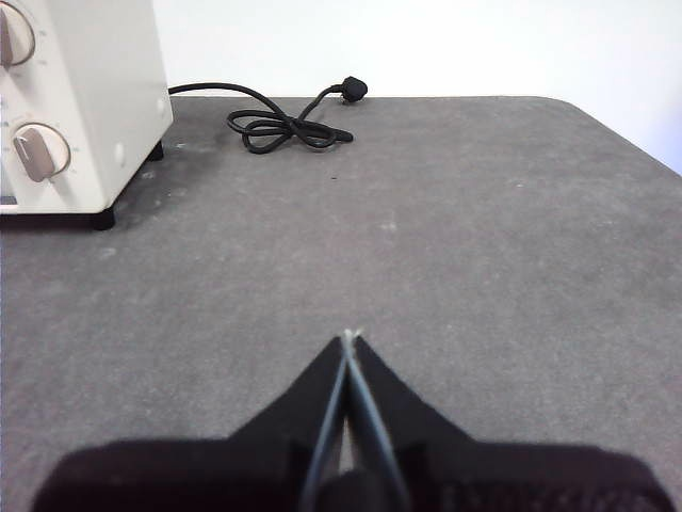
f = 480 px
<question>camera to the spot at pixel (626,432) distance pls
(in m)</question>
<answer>0.25 metres</answer>
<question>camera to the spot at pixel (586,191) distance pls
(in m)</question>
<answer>0.48 metres</answer>
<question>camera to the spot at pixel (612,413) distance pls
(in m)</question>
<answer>0.26 metres</answer>
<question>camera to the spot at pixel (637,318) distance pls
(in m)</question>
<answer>0.32 metres</answer>
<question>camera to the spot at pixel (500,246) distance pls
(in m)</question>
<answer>0.39 metres</answer>
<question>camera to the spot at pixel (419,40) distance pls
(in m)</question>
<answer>0.69 metres</answer>
